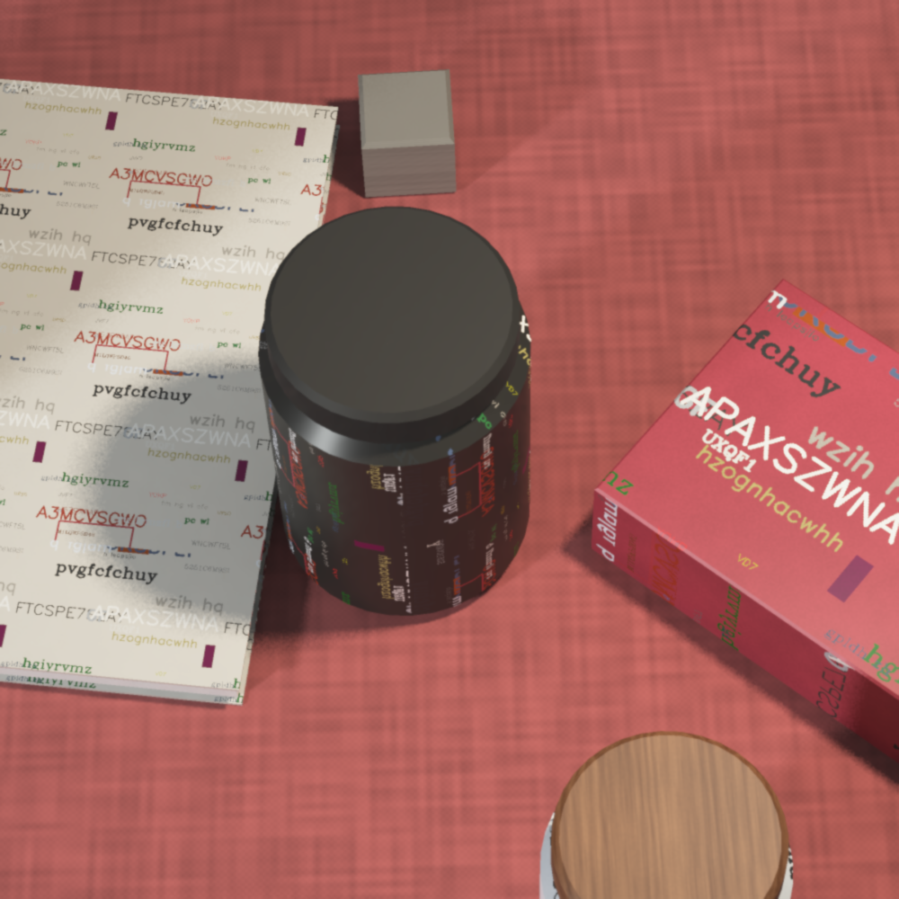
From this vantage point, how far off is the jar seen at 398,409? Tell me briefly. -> Looks like 738 millimetres.
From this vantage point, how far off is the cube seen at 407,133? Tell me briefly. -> Looks like 889 millimetres.
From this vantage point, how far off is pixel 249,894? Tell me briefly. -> Looks like 797 millimetres.
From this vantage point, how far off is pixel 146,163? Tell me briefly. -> Looks like 908 millimetres.
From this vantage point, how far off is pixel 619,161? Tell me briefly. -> Looks like 918 millimetres.
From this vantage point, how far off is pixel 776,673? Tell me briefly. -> Looks like 823 millimetres.
